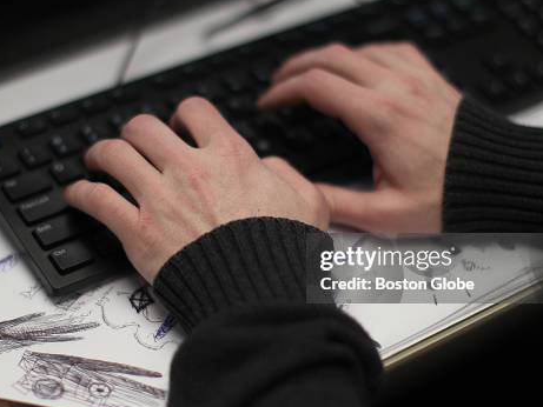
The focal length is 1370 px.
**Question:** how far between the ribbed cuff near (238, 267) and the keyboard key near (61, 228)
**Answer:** around 3.5 inches

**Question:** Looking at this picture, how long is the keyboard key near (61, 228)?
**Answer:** around 1.0 inches

